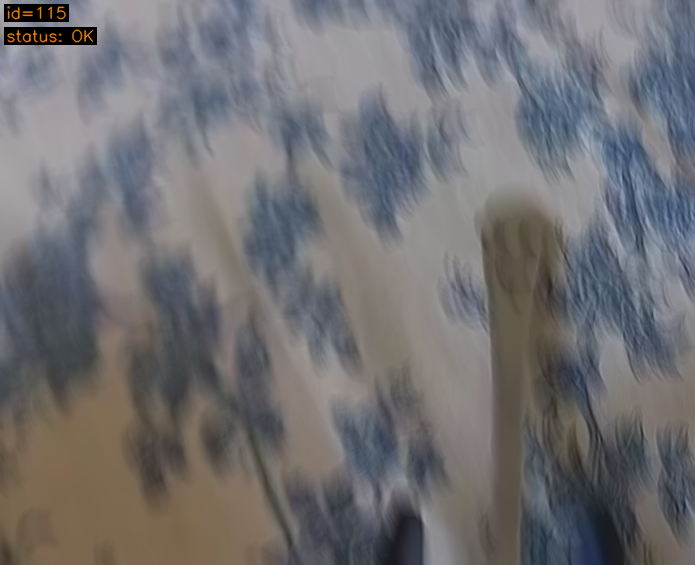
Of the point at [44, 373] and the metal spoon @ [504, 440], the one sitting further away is the point at [44, 373].
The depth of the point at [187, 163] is 21 cm.
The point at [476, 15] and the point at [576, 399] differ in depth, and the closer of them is the point at [576, 399].
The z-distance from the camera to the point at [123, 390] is 17 cm.
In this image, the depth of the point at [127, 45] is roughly 26 cm.
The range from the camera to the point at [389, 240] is 19 cm.
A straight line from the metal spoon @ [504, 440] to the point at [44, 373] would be 13 cm long.
